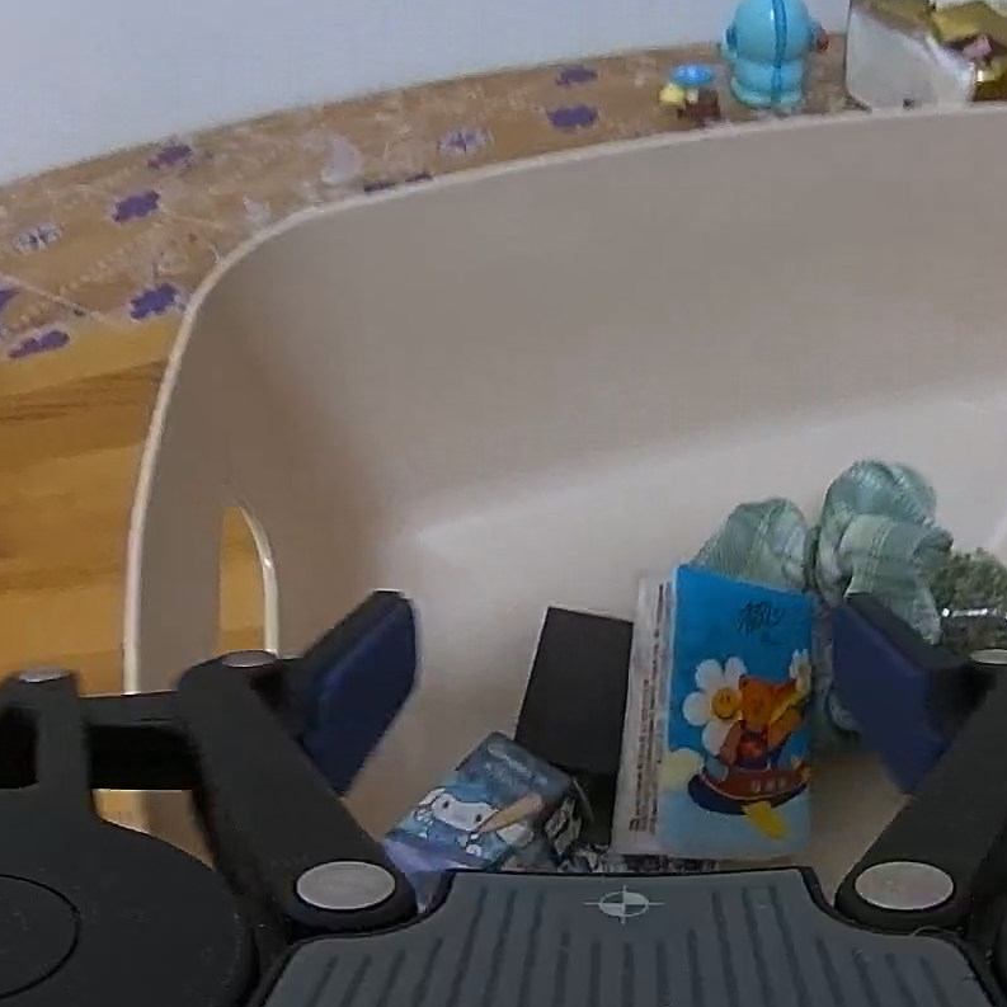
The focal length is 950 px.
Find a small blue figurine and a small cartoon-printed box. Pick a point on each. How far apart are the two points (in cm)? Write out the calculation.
Small blue figurine: pixel (772, 36), depth: about 48.4 cm
Small cartoon-printed box: pixel (504, 809), depth: about 18.5 cm
Gap in the image plane: about 29.7 cm
Depth gap = 48.4 - 18.5 = 29.9 cm
Distance = sqrt(gap in the image plane^2 + depth gap^2) = sqrt(29.7^2 + 29.9^2) = 42.1 cm
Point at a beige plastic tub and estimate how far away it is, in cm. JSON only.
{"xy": [504, 391], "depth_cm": 27.8}
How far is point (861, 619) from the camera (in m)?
0.132
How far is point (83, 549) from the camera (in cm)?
29.8
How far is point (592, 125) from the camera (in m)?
0.505
